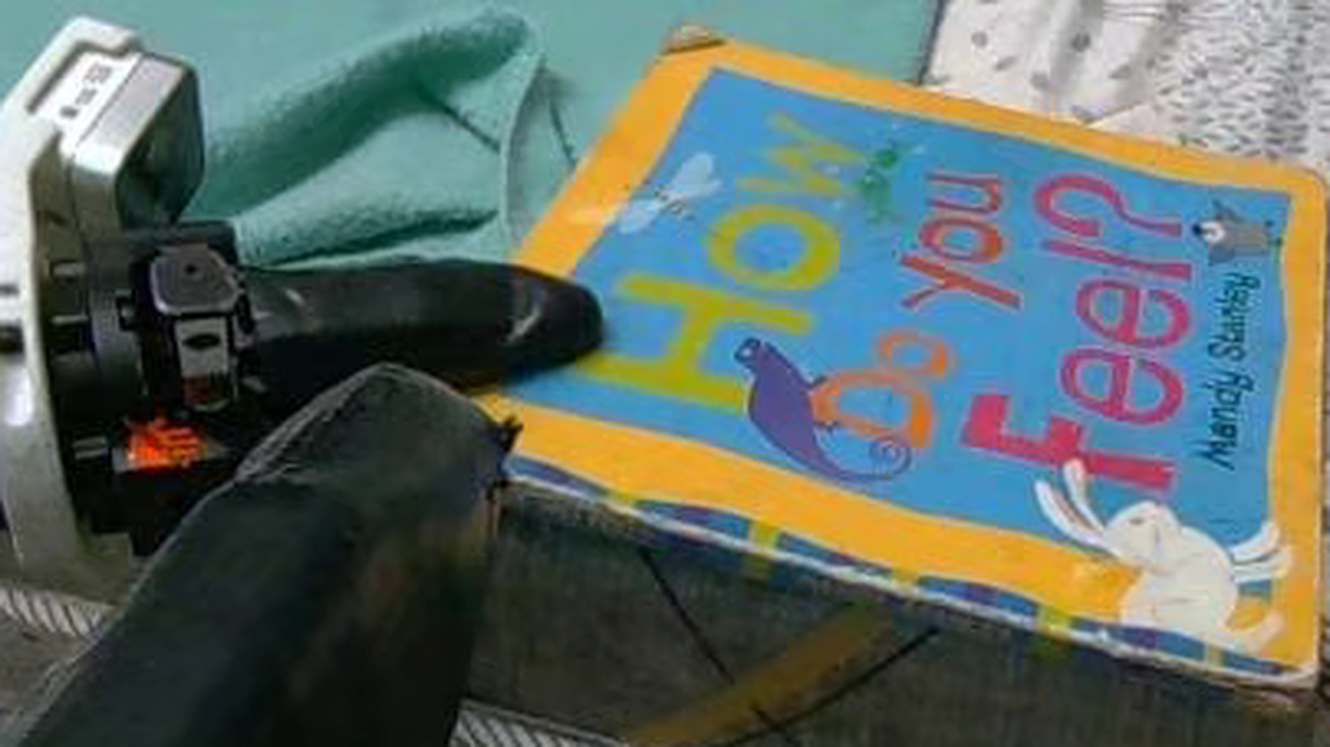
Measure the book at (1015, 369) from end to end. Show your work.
True size: about 18.0 cm
Opposite edges: (518, 259), (1318, 436)
Size in the image = sqrt((1318 - 518)^2 + (436 - 259)^2) = 819 px
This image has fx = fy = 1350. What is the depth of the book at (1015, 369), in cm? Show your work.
Distance = focal length * true size / size in the image = 1350 * 18.0 / 819 = 29.7 cm
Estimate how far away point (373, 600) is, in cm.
7.2
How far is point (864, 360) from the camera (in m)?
0.30
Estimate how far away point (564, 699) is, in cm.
30.9
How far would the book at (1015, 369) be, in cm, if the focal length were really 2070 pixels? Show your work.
Distance = focal length * true size / size in the image = 2070 * 18.0 / 819 = 45.5 cm
